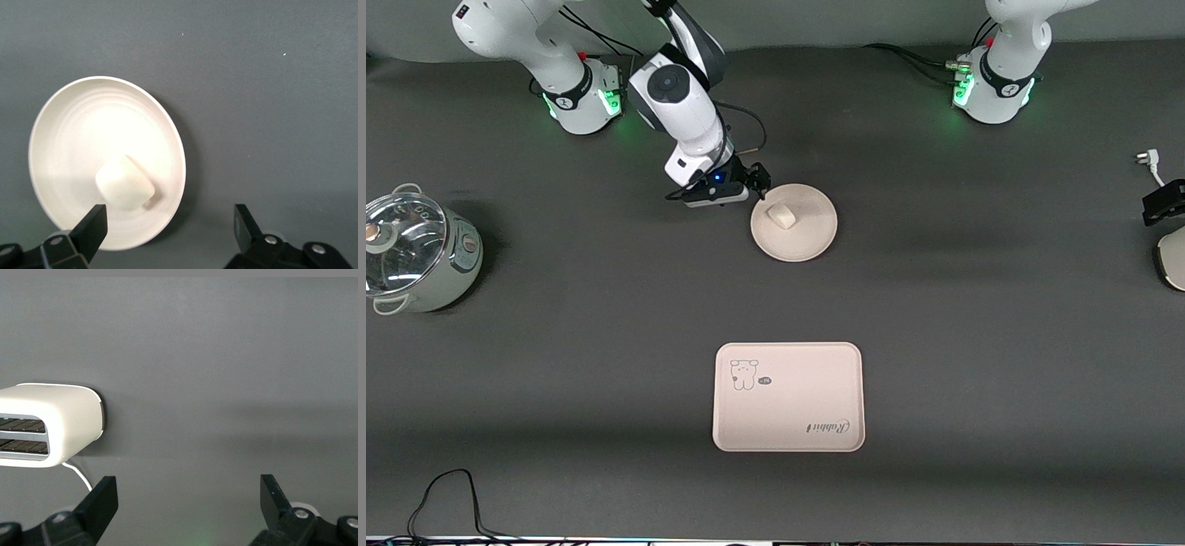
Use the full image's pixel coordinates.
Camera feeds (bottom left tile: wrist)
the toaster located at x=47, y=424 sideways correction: left 26.6 cm
